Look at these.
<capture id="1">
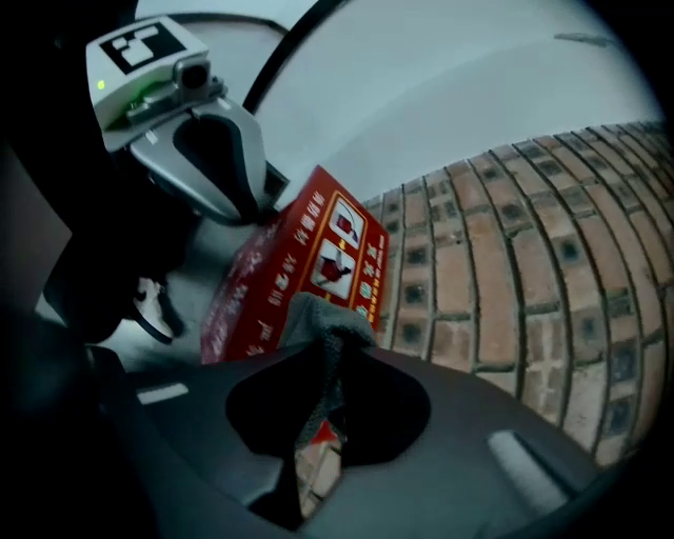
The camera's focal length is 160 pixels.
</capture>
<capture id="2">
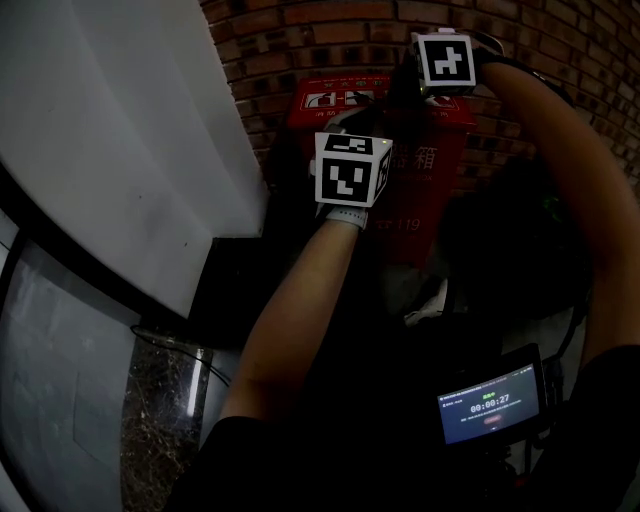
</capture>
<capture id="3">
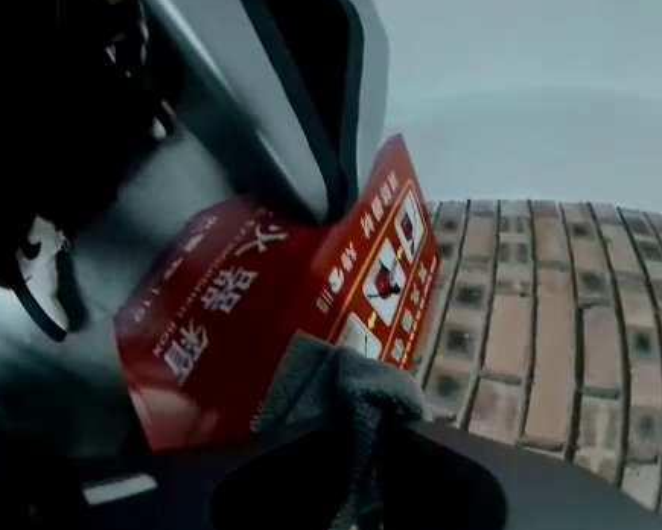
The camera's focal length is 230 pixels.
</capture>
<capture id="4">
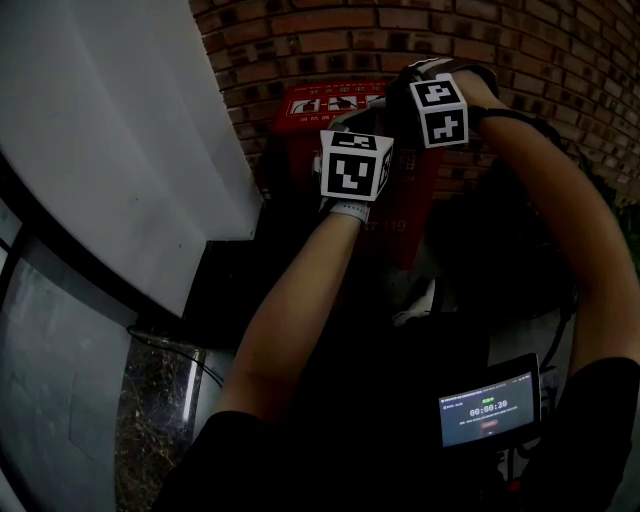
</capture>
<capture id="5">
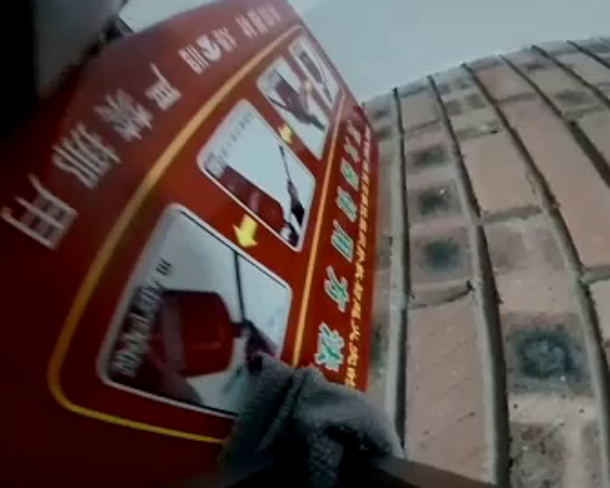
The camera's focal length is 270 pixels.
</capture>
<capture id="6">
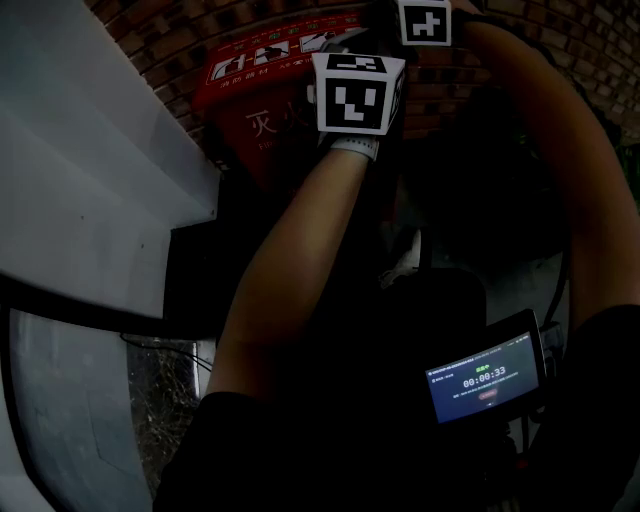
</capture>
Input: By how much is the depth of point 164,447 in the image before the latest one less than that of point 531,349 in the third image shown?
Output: 133 millimeters.
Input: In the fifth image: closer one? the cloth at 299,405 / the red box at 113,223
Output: The red box.
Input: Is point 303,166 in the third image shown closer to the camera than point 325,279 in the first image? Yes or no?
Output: Yes.
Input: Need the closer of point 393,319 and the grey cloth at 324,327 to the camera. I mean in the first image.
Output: The grey cloth at 324,327.
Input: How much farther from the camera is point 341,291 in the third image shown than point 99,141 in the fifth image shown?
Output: 80 millimeters.
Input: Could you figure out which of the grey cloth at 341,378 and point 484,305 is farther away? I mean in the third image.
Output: Point 484,305.
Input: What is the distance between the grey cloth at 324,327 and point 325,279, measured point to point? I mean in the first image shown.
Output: 92 millimeters.
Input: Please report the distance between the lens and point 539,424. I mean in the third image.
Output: 138 millimeters.
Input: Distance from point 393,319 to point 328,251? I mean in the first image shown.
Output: 156 millimeters.
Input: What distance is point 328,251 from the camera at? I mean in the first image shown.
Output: 200 millimeters.
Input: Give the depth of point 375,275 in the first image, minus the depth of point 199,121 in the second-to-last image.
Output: 140 millimeters.
